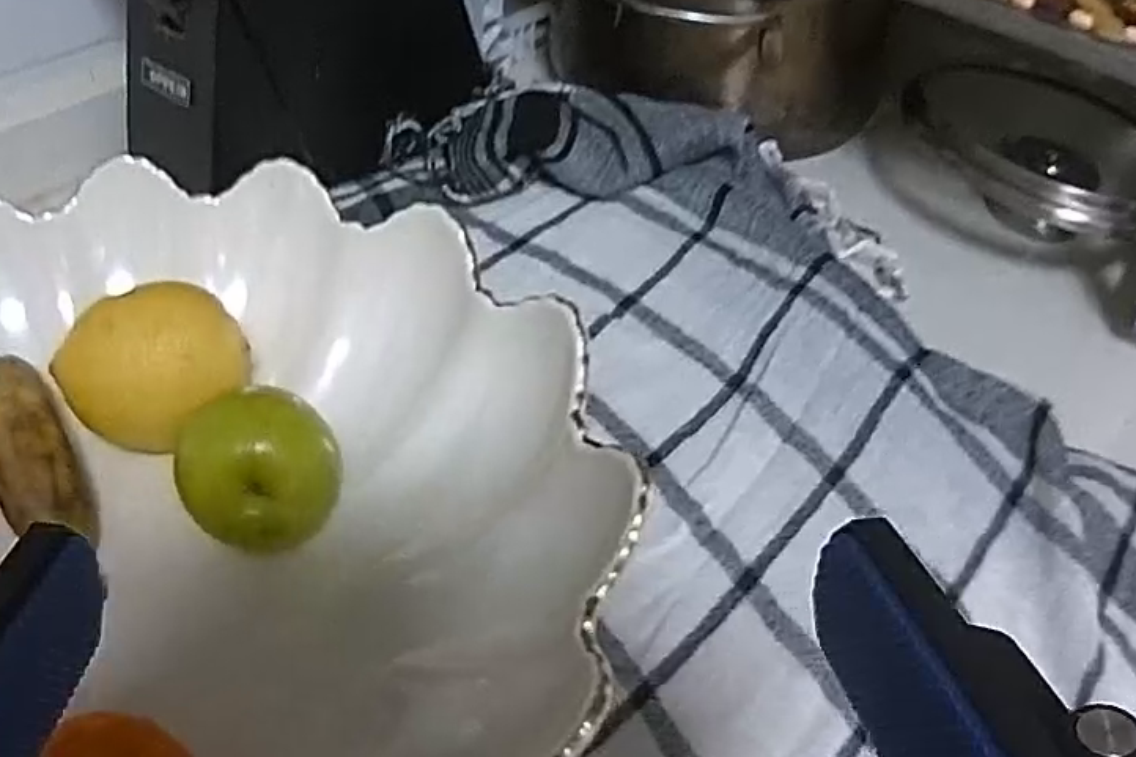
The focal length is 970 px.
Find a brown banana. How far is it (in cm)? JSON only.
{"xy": [35, 435], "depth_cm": 28.0}
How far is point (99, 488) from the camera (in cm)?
29.6
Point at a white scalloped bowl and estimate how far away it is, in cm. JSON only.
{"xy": [507, 639], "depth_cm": 23.3}
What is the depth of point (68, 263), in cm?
33.2
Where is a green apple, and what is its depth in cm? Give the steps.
Position in the image: (258, 469)
Opposite edges: (189, 514), (329, 426)
Size in pixels = √((329 - 189)² + (514 - 426)²) = 165 px
Real size ≈ 4.8 cm
Depth = focal length × real size / size in pixels = 970 × 4.8 / 165 = 28.2 cm
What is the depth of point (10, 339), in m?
0.321
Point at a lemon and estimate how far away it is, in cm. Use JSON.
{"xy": [148, 364], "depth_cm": 28.6}
